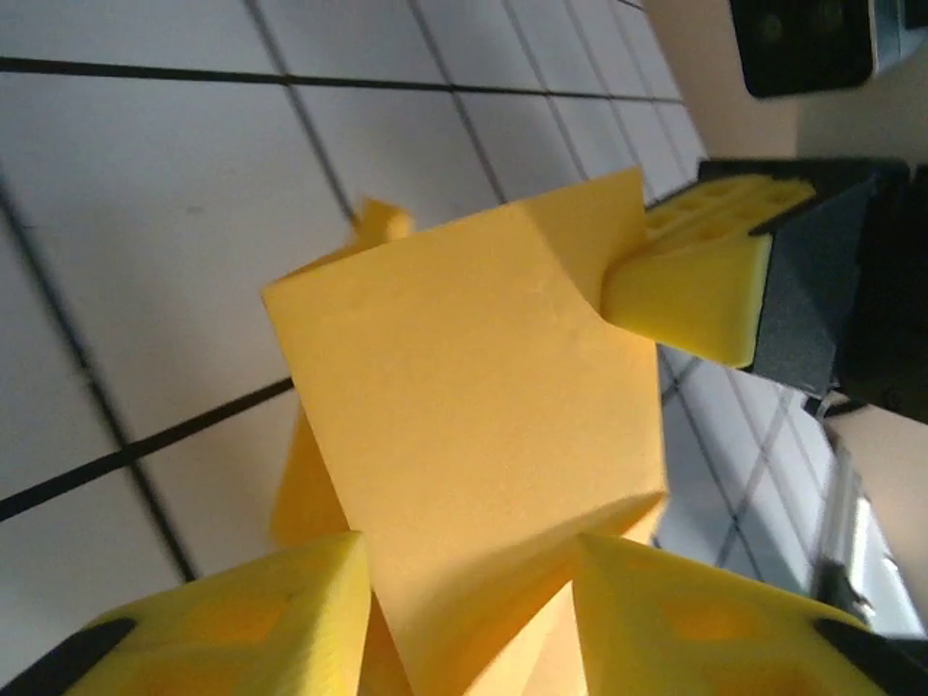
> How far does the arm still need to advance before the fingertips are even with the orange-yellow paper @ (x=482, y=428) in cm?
4.7 centimeters
